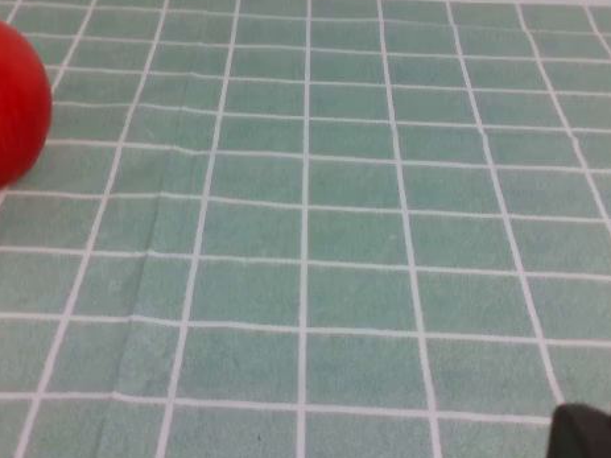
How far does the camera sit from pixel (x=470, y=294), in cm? about 34.5 centimeters
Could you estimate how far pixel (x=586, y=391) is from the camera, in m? about 0.308 meters
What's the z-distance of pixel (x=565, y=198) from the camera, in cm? about 40.2 centimeters
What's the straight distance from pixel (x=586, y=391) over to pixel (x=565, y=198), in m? about 0.124 meters
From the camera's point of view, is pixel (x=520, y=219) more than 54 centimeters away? no
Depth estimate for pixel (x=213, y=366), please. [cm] about 30.4 centimeters
